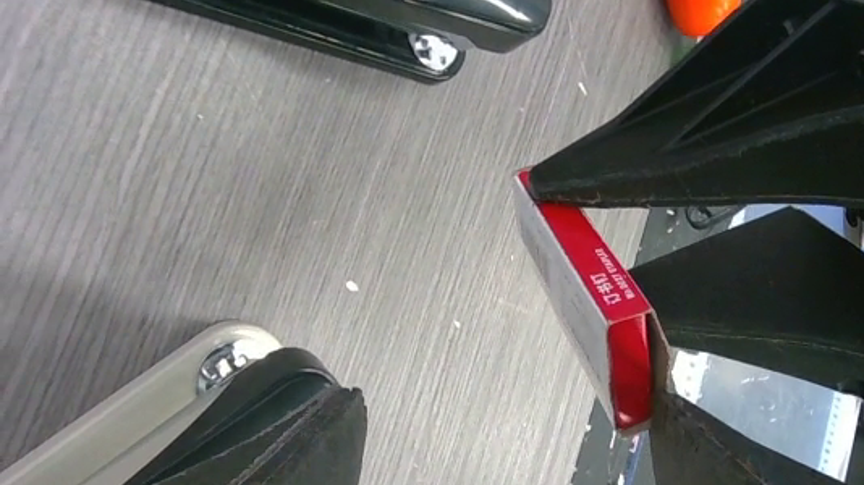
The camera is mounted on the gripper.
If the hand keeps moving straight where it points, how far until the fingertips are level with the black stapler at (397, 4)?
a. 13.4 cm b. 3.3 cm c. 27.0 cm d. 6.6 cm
a
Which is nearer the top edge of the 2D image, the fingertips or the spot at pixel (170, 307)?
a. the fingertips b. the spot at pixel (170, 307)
b
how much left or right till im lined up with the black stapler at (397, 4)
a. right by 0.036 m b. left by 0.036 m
b
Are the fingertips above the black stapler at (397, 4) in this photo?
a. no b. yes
a
